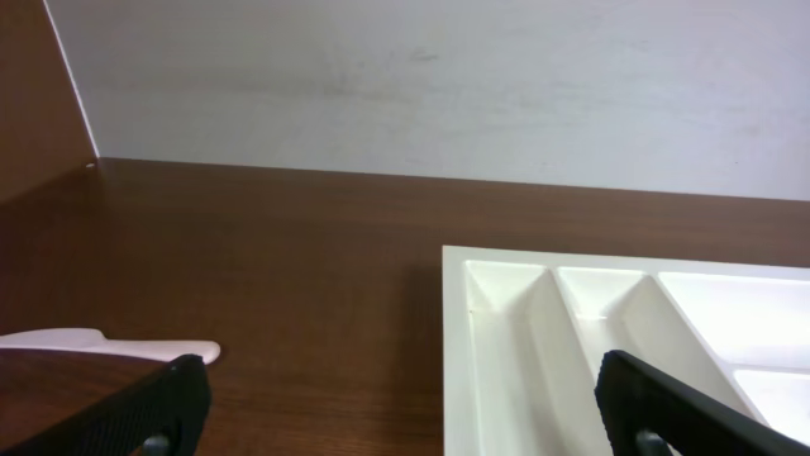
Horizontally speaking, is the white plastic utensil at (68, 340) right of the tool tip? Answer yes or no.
No
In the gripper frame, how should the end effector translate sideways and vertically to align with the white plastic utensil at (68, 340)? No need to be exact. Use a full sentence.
The alignment correction needed for the white plastic utensil at (68, 340) in the tool frame is 11 inches left and 6 inches down.
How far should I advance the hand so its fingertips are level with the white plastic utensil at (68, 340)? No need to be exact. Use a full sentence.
Along the gripper's pointing direction, the white plastic utensil at (68, 340) lies ahead of the fingertips by 7 inches.
